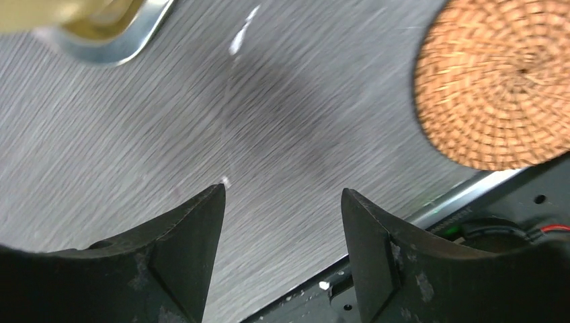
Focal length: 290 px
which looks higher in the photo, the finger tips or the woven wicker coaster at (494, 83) the woven wicker coaster at (494, 83)
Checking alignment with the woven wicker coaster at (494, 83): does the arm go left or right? right
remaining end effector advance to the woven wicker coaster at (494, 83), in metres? 0.046 metres
